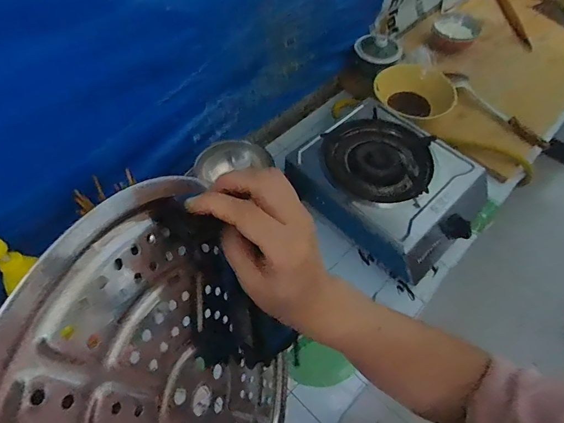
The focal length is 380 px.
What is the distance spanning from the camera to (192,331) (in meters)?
0.256

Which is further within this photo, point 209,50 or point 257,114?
point 257,114

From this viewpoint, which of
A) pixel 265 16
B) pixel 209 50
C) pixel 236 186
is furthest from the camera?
pixel 265 16

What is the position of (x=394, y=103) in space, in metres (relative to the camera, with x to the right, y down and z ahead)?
(0.298, -0.285, 1.000)

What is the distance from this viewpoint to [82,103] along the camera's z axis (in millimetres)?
569

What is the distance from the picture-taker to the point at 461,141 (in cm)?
108.9

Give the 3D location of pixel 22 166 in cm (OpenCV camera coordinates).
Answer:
(-37.0, -6.4, 55.6)

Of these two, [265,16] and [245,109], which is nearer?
[265,16]

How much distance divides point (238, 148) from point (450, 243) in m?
0.463

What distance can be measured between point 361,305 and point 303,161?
52.3 cm

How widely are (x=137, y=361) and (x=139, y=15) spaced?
1.621 ft

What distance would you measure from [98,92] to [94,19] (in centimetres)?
10.2

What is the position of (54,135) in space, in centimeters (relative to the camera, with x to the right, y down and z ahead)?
(-33.1, -11.0, 56.7)

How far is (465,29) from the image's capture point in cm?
111.6

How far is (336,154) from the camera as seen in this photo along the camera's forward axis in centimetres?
82.1

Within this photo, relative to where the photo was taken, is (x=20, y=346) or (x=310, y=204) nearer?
(x=20, y=346)

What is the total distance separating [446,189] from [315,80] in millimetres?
467

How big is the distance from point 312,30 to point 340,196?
0.413 metres

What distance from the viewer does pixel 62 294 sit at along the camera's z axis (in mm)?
176

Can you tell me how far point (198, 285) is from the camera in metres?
0.264

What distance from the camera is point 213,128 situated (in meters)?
0.796

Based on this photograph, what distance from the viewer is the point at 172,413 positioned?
23.3 cm

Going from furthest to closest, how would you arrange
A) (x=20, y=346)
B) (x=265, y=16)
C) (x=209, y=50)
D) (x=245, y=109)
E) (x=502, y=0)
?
(x=502, y=0)
(x=245, y=109)
(x=265, y=16)
(x=209, y=50)
(x=20, y=346)
